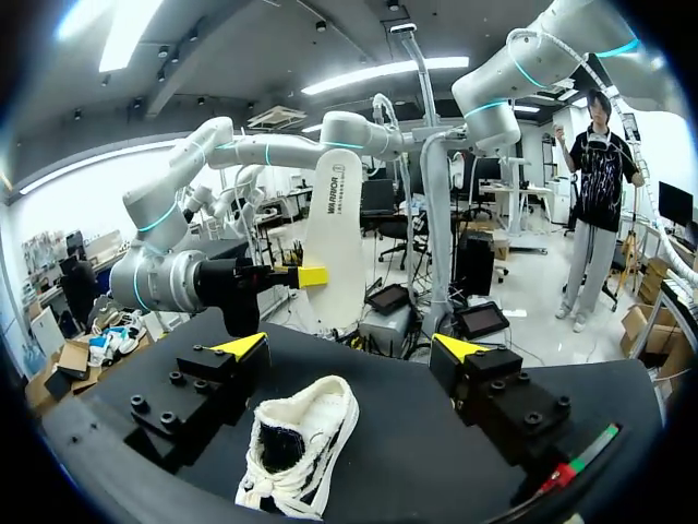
Give the depth of the point at [484, 94] relative to the camera. I need it in m. Answer in JSON.

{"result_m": 0.34}

Is the point at [273, 110] at less than 7 m from the camera? Answer in JSON.

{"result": true}

Taking 2.2 m as the threshold, is the point at [386, 207] beyond it from the camera? Answer in JSON.

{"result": false}

